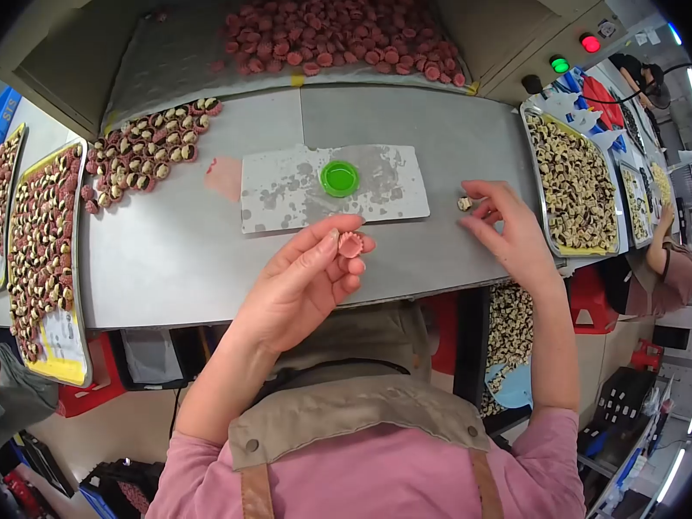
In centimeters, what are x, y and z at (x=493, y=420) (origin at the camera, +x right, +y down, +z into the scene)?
(48.1, 51.1, 64.0)

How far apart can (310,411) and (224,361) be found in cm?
9.5

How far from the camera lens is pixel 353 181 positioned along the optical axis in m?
0.259

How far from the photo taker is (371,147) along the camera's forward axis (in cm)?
27.2

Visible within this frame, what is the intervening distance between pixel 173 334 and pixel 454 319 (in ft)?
2.487

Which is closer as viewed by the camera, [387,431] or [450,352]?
[387,431]

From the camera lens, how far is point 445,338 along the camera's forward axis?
2.288ft

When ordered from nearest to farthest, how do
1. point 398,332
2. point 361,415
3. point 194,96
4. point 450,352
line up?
point 361,415 < point 194,96 < point 398,332 < point 450,352

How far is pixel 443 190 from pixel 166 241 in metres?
0.321

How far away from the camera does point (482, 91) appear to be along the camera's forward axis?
12.12 inches

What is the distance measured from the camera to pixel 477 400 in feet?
1.743

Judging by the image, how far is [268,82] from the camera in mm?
256

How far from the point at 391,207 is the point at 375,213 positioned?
0.062 ft

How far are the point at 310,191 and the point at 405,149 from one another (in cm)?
11.8

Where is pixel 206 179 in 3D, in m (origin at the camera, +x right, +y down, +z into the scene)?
(-0.152, -0.090, 0.254)

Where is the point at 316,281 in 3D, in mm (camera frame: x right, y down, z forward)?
(-26, 19, 237)

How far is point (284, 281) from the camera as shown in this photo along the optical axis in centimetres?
19.9

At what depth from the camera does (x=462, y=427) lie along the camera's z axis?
19.1cm

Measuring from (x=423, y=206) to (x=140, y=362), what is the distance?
911mm

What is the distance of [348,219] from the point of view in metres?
0.199

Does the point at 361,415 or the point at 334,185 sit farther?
the point at 334,185

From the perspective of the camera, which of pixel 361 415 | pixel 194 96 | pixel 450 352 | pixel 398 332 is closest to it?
pixel 361 415
